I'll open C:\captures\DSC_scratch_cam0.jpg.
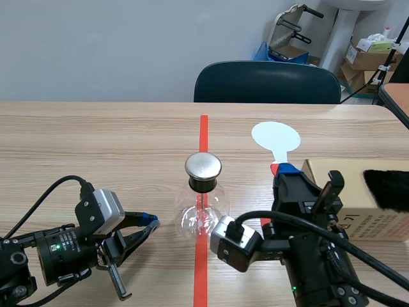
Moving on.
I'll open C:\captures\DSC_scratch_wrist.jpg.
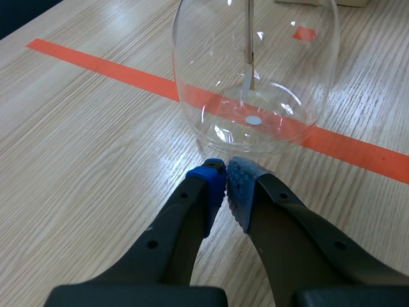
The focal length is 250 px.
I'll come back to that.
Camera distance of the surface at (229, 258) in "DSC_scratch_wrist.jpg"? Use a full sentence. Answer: Looking through the camera, the surface at (229, 258) in "DSC_scratch_wrist.jpg" is about 5.3 inches away.
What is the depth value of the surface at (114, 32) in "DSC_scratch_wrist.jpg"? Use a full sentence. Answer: The depth of the surface at (114, 32) in "DSC_scratch_wrist.jpg" is 12.2 inches.
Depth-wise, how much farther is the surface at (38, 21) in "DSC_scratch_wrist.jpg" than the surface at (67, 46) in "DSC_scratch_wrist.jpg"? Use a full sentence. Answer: The depth of the surface at (38, 21) in "DSC_scratch_wrist.jpg" exceeds that of the surface at (67, 46) in "DSC_scratch_wrist.jpg" by 2.4 inches.
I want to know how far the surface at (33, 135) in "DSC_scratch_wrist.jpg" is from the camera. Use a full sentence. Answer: Measured from the camera, the surface at (33, 135) in "DSC_scratch_wrist.jpg" is 8.8 inches away.
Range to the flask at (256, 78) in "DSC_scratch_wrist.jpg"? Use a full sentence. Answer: The range from the camera to the flask at (256, 78) in "DSC_scratch_wrist.jpg" is 8.4 inches.
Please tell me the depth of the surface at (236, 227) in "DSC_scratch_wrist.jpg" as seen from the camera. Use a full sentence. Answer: The camera sees the surface at (236, 227) in "DSC_scratch_wrist.jpg" at a depth of 5.7 inches.
